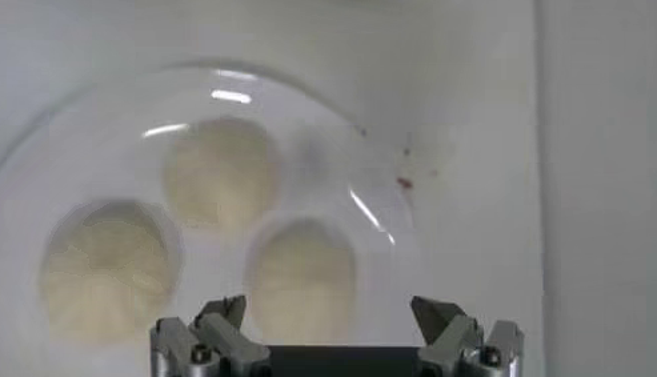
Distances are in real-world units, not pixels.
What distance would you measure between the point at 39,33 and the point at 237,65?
0.476 ft

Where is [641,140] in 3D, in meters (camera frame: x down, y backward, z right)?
(-0.039, -0.369, 0.254)

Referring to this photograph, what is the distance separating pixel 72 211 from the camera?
28.8cm

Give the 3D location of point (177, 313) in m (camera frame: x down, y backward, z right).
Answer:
(0.088, -0.303, -0.106)

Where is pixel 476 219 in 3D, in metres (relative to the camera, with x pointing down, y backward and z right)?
(0.028, -0.403, 0.133)

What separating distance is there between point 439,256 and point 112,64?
304 millimetres

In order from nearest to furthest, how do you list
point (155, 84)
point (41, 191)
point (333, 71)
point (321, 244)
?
point (41, 191)
point (155, 84)
point (321, 244)
point (333, 71)

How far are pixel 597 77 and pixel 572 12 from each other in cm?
10.2

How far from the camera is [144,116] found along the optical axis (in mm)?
310

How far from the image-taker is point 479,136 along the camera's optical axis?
0.424m

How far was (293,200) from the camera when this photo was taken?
345 mm

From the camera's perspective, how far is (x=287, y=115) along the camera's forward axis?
34.5cm

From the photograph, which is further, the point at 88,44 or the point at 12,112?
the point at 88,44

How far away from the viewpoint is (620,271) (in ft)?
1.218

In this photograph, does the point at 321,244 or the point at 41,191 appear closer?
the point at 41,191

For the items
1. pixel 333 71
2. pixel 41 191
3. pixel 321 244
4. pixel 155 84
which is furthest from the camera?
pixel 333 71

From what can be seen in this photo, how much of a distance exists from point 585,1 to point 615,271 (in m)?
0.275

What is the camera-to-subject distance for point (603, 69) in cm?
41.6

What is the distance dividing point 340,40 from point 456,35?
0.406 feet

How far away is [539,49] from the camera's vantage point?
472 mm

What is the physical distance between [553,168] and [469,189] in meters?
0.100

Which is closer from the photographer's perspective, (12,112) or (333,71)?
(12,112)

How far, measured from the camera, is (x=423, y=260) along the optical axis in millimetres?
359
